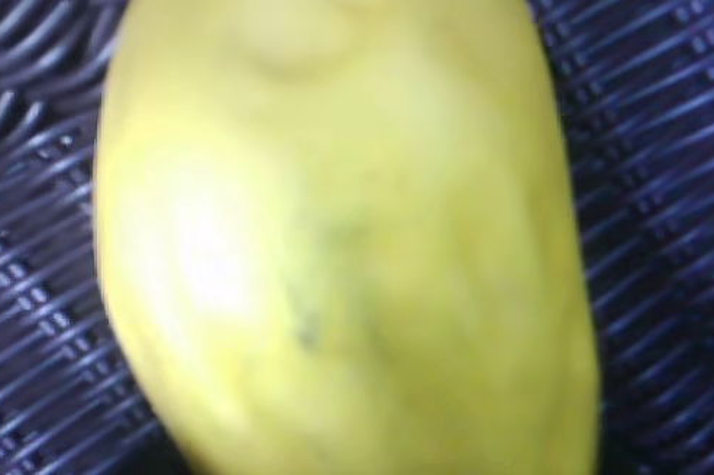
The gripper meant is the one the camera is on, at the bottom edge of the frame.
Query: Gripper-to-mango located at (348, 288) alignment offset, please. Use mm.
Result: Left 6 mm, then up 43 mm.
